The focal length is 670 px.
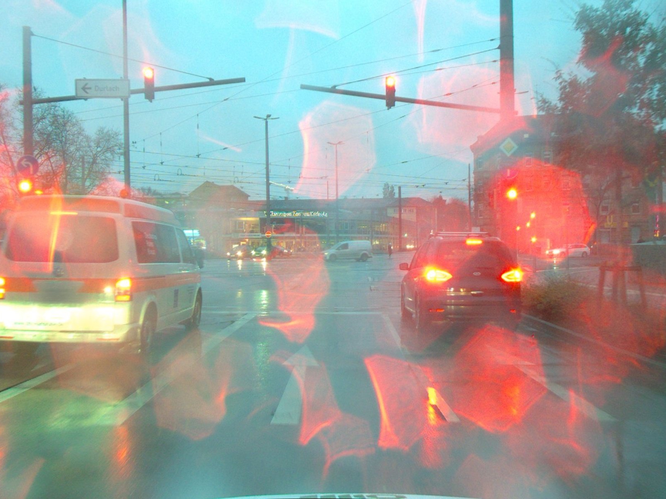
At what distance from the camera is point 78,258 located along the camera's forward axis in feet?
27.5

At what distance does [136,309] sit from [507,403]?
21.6ft

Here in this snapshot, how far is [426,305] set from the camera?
11879mm

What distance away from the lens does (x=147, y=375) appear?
8.28 m

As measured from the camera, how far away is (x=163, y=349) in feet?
27.6

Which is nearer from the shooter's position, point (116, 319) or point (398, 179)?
point (116, 319)

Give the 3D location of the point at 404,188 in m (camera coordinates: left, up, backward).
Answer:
(-2.19, 1.78, -20.58)

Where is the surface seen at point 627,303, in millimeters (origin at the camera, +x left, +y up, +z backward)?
(-5712, -998, -13180)

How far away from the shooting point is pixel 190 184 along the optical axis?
19.7 metres

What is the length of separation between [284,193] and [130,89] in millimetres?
48581

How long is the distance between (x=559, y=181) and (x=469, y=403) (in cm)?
980

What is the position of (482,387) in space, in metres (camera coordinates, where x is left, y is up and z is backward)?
(-2.57, -2.25, -11.60)

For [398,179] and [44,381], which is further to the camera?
[398,179]

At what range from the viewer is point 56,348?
323 inches

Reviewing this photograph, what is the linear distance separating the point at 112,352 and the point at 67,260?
4.10 ft

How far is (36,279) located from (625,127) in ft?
28.9

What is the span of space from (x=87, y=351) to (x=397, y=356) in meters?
5.61

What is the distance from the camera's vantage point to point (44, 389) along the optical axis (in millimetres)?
8290

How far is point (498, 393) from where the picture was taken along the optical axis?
11635 millimetres

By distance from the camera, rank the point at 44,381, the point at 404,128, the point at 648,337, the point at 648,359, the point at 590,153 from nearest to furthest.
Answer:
the point at 44,381 < the point at 648,359 < the point at 648,337 < the point at 590,153 < the point at 404,128

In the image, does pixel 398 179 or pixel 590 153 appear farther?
pixel 398 179

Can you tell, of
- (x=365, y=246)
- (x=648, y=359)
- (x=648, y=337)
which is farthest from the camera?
(x=365, y=246)

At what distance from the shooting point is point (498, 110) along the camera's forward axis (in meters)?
19.8
